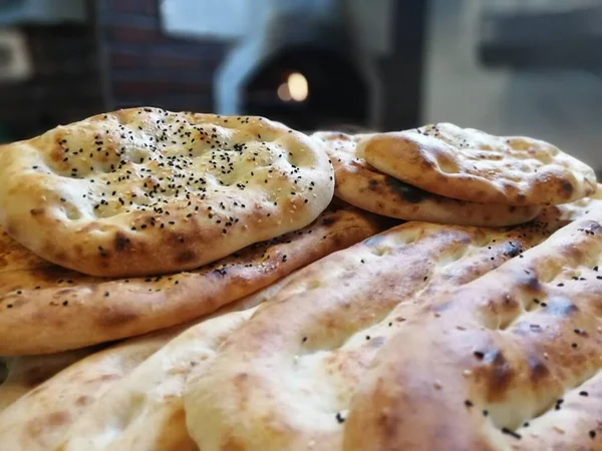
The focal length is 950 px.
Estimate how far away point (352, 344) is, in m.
0.677
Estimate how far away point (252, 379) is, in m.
0.621
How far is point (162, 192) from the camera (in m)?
0.803
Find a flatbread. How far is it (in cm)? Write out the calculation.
Pixel: (480, 165)
Endpoints: (361, 147), (594, 183)
Span in pixels = √((594 − 361)² + (183 − 147)²) = 236 px
True span ≈ 21.0 cm
Distance from the camera = focal length × true span ÷ span in pixels = 950 × 21.0 ÷ 236 = 84.5 cm
